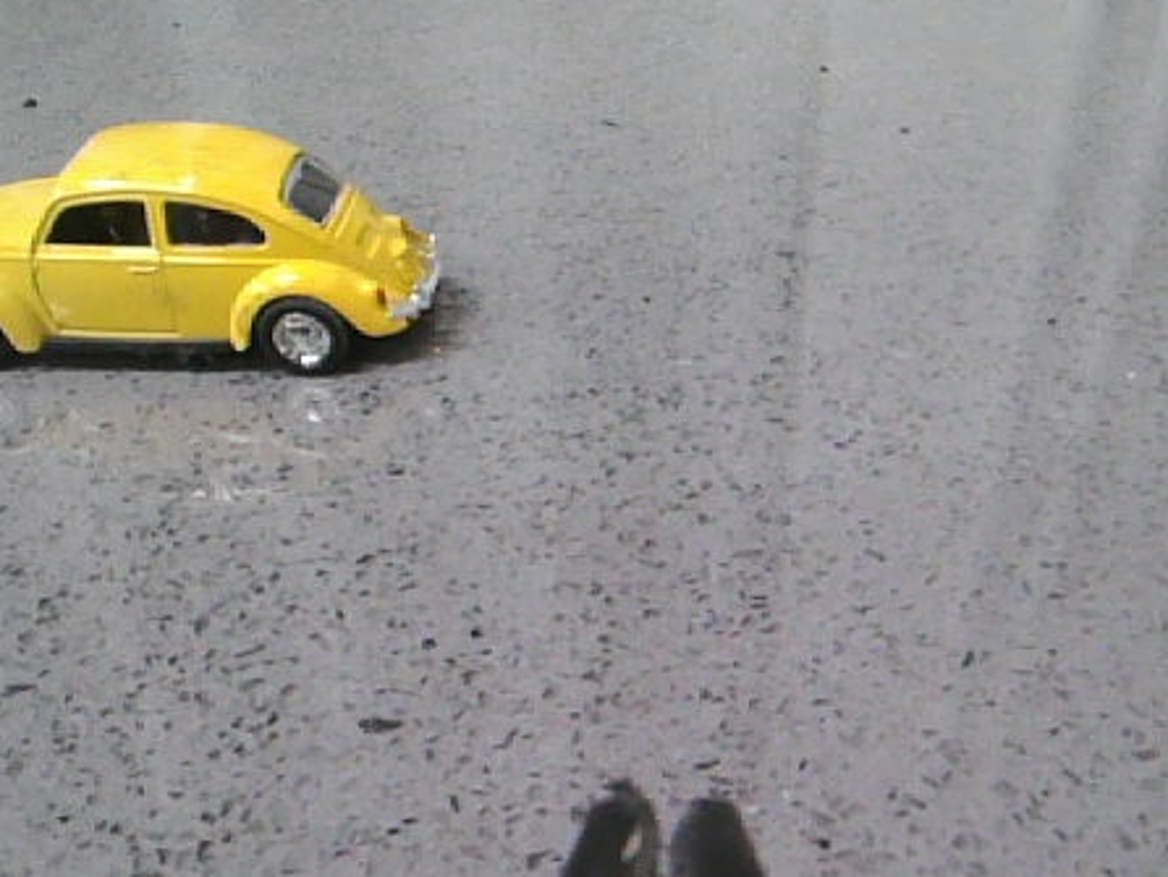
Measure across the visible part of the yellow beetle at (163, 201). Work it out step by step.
Actual size ≈ 4.7 cm
Edge pixels: (162, 342), (165, 124)
Size in the image = √((165 − 162)² + (342 − 124)²) = 218 px
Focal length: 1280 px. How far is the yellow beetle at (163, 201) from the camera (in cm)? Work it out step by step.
Distance = focal length × actual size / size in the image = 1280 × 4.7 / 218 = 27.6 cm
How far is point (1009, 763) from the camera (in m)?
0.18
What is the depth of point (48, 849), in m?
0.17
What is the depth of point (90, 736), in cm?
18.7
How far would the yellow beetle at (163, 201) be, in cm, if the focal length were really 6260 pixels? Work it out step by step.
Distance = focal length × actual size / size in the image = 6260 × 4.7 / 218 = 135.0 cm
